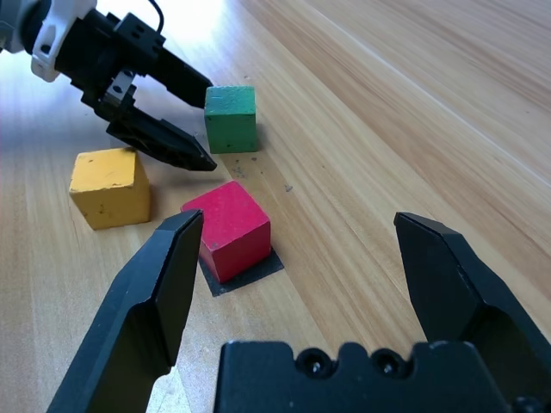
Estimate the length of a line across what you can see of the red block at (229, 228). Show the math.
Real span ≈ 5.5 cm
Edge pixels: (207, 193), (252, 265)
Span in the image = √((252 - 207)² + (265 - 193)²) = 85 px
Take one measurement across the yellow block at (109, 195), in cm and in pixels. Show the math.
Real span ≈ 5.4 cm
Edge pixels: (104, 151), (114, 226)
Span in the image = √((114 - 104)² + (226 - 151)²) = 76 px
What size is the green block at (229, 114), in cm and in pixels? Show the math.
Real span ≈ 5.7 cm
Edge pixels: (228, 86), (232, 152)
Span in the image = √((232 - 228)² + (152 - 86)²) = 66 px
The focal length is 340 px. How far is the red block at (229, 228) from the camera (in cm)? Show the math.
Distance = focal length × real span / span in the image = 340 × 5.5 / 85 = 22.0 cm
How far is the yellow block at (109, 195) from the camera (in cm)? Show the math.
Distance = focal length × real span / span in the image = 340 × 5.4 / 76 = 24.2 cm
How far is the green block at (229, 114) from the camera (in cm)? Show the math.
Distance = focal length × real span / span in the image = 340 × 5.7 / 66 = 29.4 cm
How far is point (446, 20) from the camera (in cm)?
45.8
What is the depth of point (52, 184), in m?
0.27
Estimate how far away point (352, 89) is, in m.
0.36
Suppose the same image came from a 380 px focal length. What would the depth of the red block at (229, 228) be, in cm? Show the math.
Distance = focal length × real span / span in the image = 380 × 5.5 / 85 = 24.6 cm
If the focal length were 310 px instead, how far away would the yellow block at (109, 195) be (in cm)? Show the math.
Distance = focal length × real span / span in the image = 310 × 5.4 / 76 = 22.0 cm
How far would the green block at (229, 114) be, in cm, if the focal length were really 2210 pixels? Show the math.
Distance = focal length × real span / span in the image = 2210 × 5.7 / 66 = 190.9 cm
